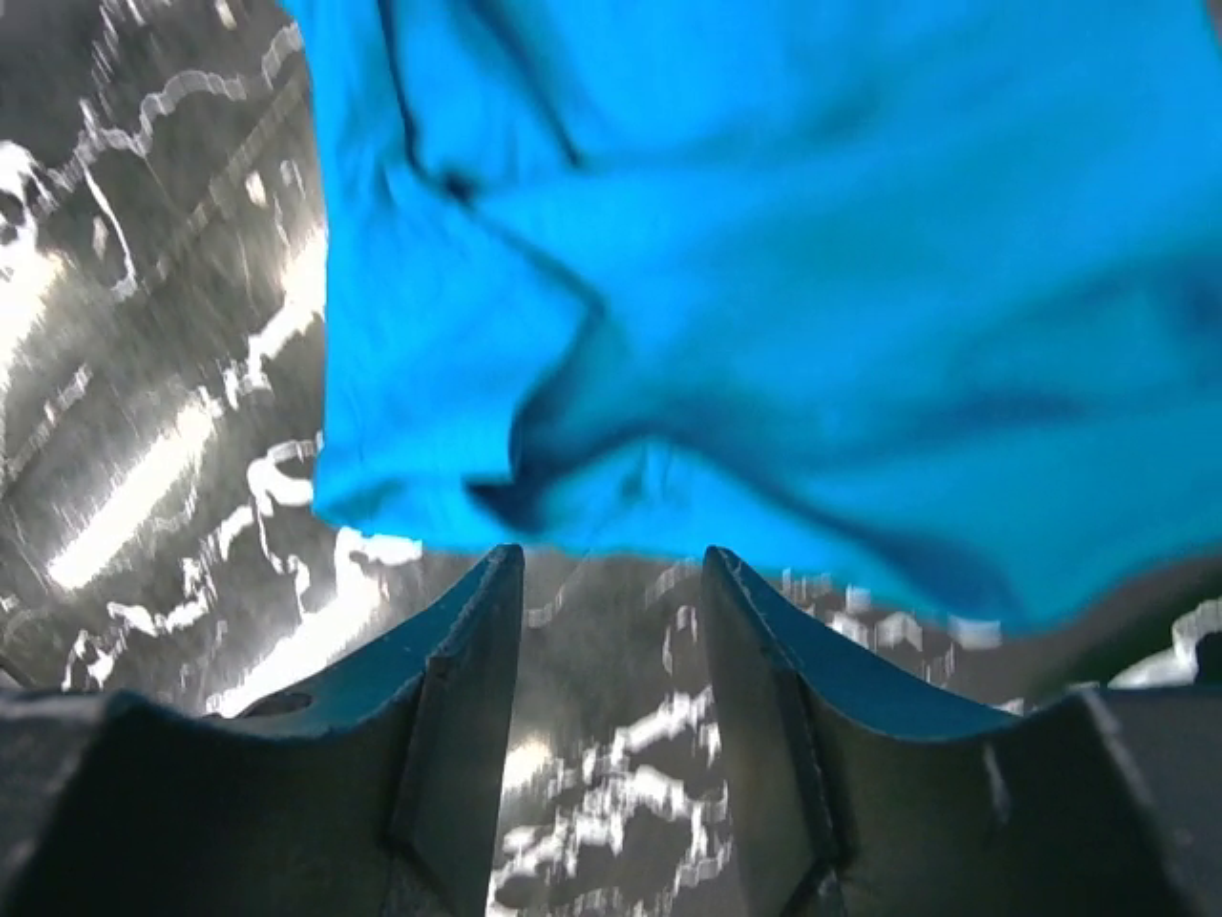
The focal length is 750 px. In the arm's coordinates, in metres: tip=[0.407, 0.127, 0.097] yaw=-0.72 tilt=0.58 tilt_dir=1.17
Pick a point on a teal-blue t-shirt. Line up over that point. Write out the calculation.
Teal-blue t-shirt: at (837, 287)
Spot straight below the gripper: (660, 462)
Offset right in the image: about 0.044 m
Offset up in the image: about 0.048 m
Image right, in the arm's axes = (cos(yaw), sin(yaw)) = (cos(-0.72), sin(-0.72)) = (0.752, -0.659)
Image up, in the arm's axes = (-sin(yaw), cos(yaw)) = (0.659, 0.752)
Move = offset right * image right + offset up * image up = 0.044 * (0.752, -0.659) + 0.048 * (0.659, 0.752) = (0.065, 0.007) m
Target = tip + move = (0.407, 0.127) + (0.065, 0.007) = (0.472, 0.134) m
Length of the move = sqrt(0.065^2 + 0.007^2) = 0.065 m
Lined up already (within 0.02 m)? 0.065 >= 0.02, so no
